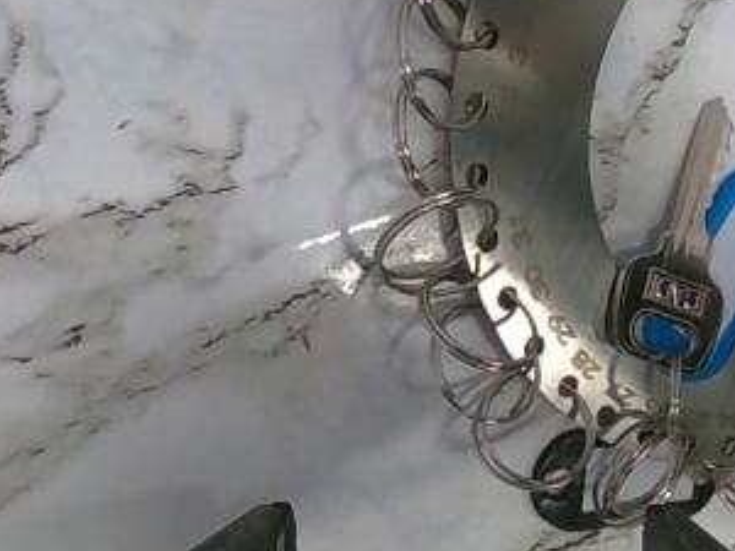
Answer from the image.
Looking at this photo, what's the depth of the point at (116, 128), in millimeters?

152

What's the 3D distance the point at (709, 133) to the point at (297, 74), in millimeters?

82

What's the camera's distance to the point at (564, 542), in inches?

7.7

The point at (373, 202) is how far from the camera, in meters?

0.168

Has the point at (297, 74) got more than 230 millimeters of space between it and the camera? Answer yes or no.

no

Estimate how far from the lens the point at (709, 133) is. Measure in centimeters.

18.6

